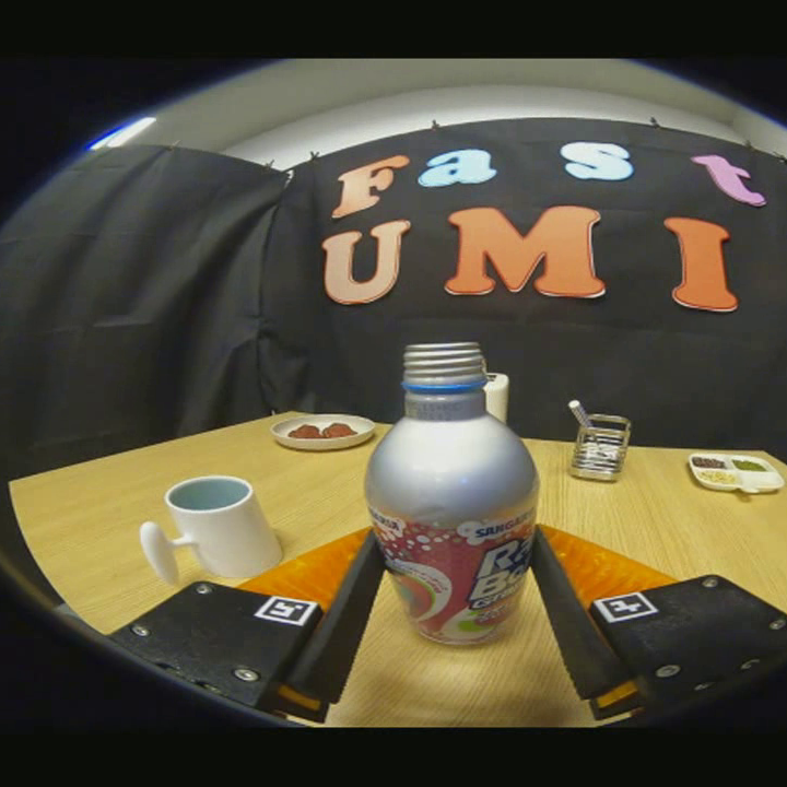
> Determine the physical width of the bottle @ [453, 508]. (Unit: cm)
5.8 centimetres
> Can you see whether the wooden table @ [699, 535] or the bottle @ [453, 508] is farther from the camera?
the wooden table
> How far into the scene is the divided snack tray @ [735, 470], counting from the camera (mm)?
480 millimetres
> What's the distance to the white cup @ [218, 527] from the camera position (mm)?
227 millimetres
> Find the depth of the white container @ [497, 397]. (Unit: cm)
52.4 centimetres
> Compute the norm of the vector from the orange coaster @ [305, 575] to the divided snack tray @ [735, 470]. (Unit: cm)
68.4 centimetres
